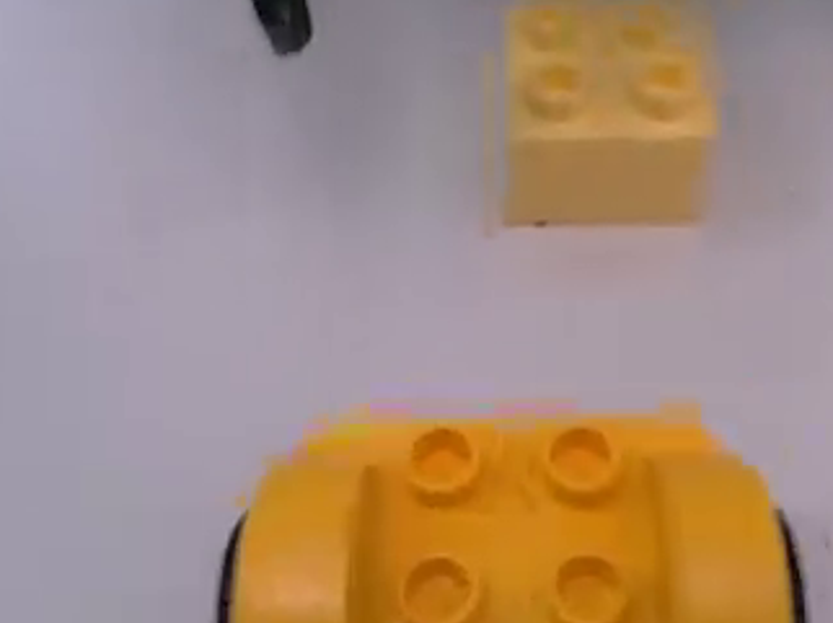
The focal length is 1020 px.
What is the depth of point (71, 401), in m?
0.15
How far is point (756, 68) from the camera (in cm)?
19.0
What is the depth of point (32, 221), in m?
0.17
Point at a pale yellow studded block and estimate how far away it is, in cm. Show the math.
Location: (614, 112)
Endpoints: (504, 104), (714, 107)
Apparent size = √((714 − 504)² + (107 − 104)²) = 210 px
Real size ≈ 3.2 cm
Distance = focal length × real size ÷ apparent size = 1020 × 3.2 ÷ 210 = 15.5 cm
